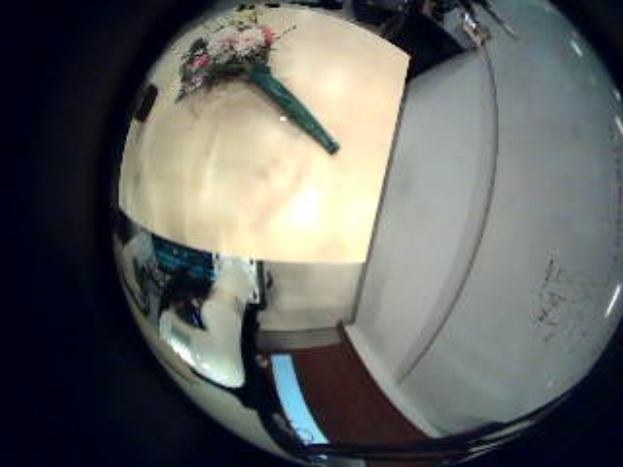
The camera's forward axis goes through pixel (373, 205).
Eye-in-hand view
Are the camera and the plain wall @ (477,234) more than 72 centimetres apart?
no
How far back from the lens is pixel (322,86)?
It's 28.4 centimetres away.
Depth-wise, pixel (277,166) or pixel (357,215): which comes first?
Pixel (277,166), by the look of it.
